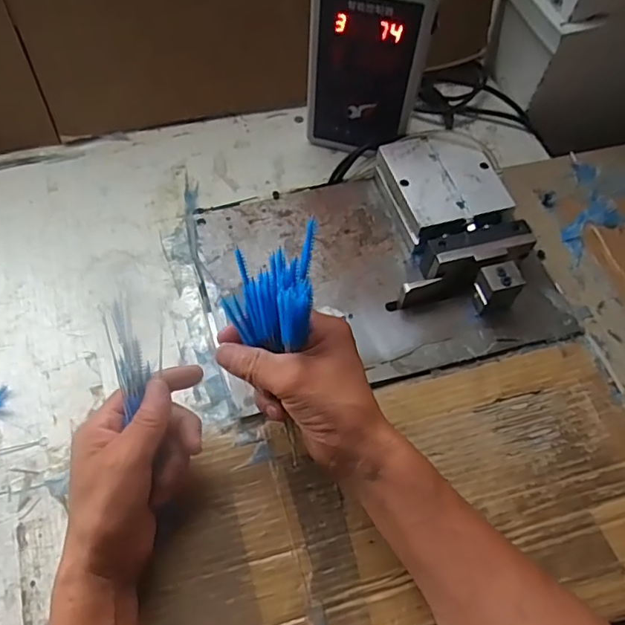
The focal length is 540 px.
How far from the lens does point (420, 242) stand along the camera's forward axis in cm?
51.7

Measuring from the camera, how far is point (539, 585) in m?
0.33

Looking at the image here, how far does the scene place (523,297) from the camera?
20.29 inches

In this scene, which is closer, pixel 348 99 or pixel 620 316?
pixel 620 316

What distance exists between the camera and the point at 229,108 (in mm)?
676

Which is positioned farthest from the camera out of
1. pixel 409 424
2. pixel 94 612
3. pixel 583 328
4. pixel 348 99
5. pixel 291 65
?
pixel 291 65

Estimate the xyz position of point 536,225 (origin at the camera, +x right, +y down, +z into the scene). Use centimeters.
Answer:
(22.9, -8.8, 57.3)

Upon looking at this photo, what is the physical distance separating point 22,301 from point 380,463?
37.7 centimetres

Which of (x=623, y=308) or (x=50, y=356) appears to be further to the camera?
(x=623, y=308)

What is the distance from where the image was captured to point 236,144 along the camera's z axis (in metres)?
0.63

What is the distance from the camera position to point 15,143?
24.40 inches

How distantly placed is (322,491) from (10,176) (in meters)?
0.49

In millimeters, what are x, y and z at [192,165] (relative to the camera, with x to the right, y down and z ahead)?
(-136, -164, 605)

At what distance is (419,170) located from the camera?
541 mm

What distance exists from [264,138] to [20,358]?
359 mm

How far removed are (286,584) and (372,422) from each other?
0.467 ft

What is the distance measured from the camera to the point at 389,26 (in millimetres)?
495

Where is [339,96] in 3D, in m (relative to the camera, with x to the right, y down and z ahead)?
(0.026, -0.220, 0.567)

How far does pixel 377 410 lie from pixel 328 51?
360 mm

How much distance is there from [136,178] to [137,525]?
38.7 cm

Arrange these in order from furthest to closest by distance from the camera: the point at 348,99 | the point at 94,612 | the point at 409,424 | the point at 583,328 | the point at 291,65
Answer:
the point at 291,65, the point at 348,99, the point at 583,328, the point at 409,424, the point at 94,612

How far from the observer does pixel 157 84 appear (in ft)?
2.11

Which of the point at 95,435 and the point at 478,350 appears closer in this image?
the point at 95,435
